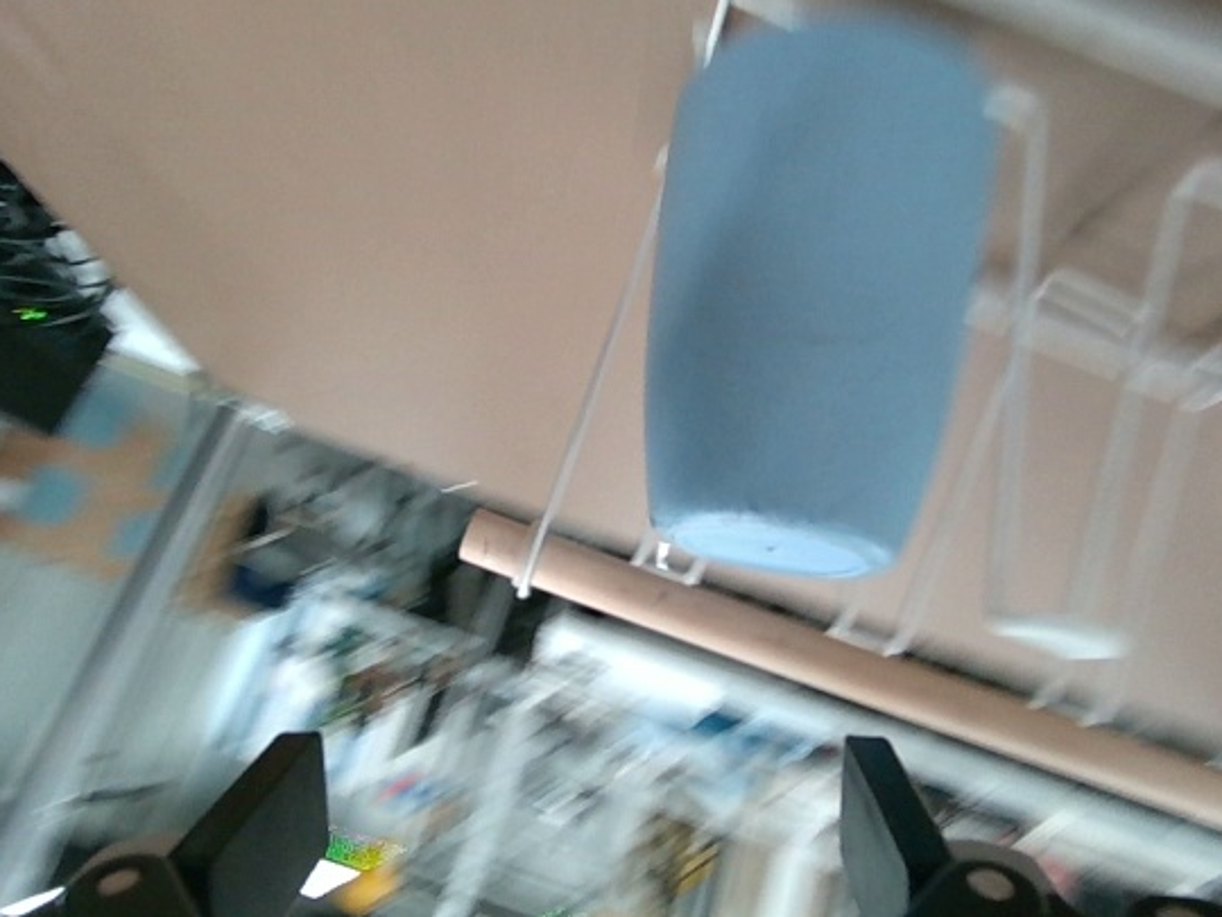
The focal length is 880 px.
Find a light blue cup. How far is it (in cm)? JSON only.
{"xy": [813, 300], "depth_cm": 16.5}
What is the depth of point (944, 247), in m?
0.172
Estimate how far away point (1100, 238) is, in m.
0.298
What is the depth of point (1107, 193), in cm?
27.9
